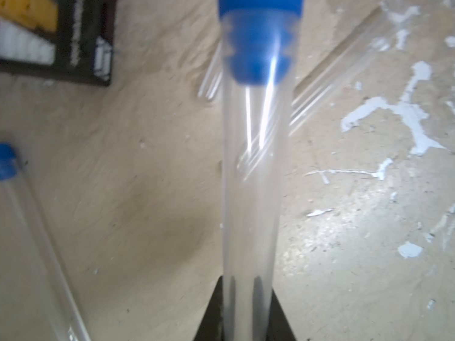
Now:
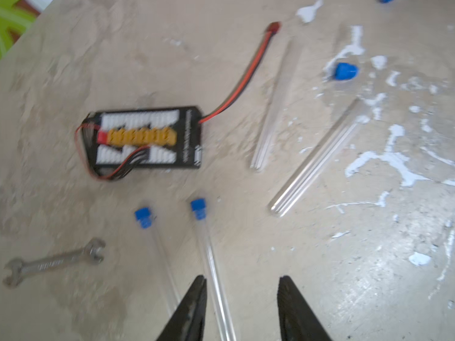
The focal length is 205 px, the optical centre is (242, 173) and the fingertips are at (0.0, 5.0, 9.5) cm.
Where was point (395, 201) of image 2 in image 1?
[397, 174]
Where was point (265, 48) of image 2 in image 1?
out of view
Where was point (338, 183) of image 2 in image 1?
[328, 139]
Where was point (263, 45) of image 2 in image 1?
out of view
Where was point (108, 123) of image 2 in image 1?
out of view
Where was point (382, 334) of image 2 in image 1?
[348, 336]
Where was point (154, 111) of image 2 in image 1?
out of view
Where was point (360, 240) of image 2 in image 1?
[344, 222]
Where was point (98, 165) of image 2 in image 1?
out of view
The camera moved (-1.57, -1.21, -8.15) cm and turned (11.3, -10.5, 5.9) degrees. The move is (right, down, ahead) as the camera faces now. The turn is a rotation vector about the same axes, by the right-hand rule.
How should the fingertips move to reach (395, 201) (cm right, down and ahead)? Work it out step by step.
Match in image 1: (397, 174)
Lens distortion: small
With the camera's turn undone = (397, 174) rotated by (-11.3, 10.5, -5.9) degrees = (471, 197)
Disparity in x = 471 - 395 = 76 px
Pixels from centre = 471 - 242 = 229 px
Depth = (focal length · move right - pixels from centre · move ahead) / disparity = (205 · (-1.57) - 229 · (-8.15)) / 76 = (-321.85 - (-1866.35)) / 76 = 1544.5 / 76 = 20.3 cm
Right of the camera = (x - centre x) · depth / focal length = (395 - 242) · 20.3 / 205 = 15.2 cm
Down from the camera = (y - centre y) · depth / focal length = (201 - 173) · 20.3 / 205 = 2.8 cm
Offset = (right, down, depth) - fingertips = (15.2, 2.8, 20.3) - (0.0, 5.0, 9.5) = (15.2, -2.2, 10.8) cm
Would closing now pinch that exact spot? no
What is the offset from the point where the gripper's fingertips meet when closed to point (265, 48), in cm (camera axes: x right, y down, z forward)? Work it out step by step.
Match in image 1: out of view, so can't triangulate
Depth ≈ 23.8 cm
Right of the camera ≈ 2.6 cm
Down from the camera ≈ -13.6 cm
Offset = (right, down, depth) - fingertips = (2.6, -13.6, 23.8) - (0.0, 5.0, 9.5) = (2.6, -18.6, 14.3) cm
Would closing now pinch that exact spot? no
